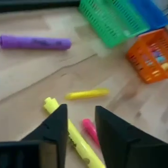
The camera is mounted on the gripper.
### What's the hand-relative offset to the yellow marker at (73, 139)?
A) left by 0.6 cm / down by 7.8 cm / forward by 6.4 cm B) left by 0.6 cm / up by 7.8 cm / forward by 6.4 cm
A)

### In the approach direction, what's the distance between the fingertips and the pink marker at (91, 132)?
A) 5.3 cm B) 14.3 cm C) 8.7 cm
C)

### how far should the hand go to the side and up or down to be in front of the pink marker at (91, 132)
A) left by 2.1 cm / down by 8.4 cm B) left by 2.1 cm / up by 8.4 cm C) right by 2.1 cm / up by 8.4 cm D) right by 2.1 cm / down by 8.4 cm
D)

